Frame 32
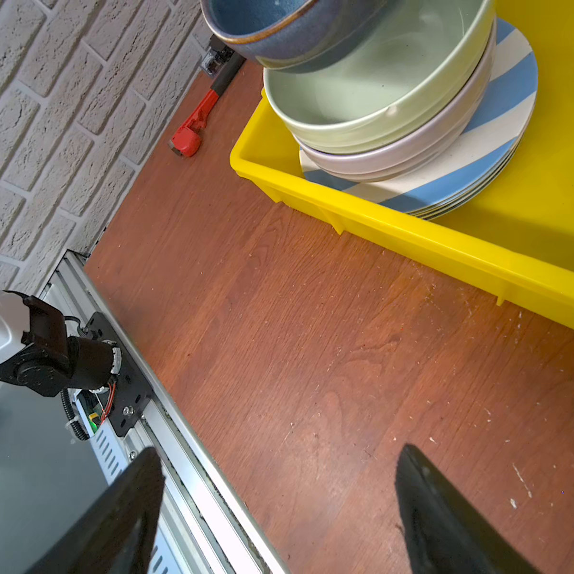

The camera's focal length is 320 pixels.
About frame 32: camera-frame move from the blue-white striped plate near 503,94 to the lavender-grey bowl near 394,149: 4 in to the left, 2 in down and 1 in back
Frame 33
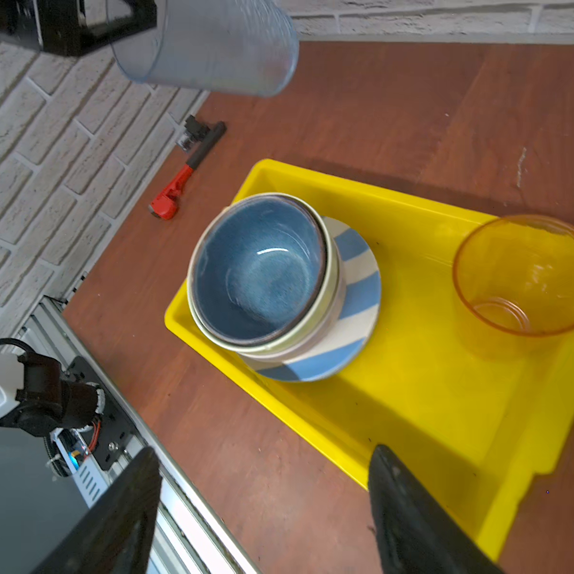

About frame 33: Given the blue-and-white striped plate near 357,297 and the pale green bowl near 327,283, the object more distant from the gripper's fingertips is the blue-and-white striped plate.
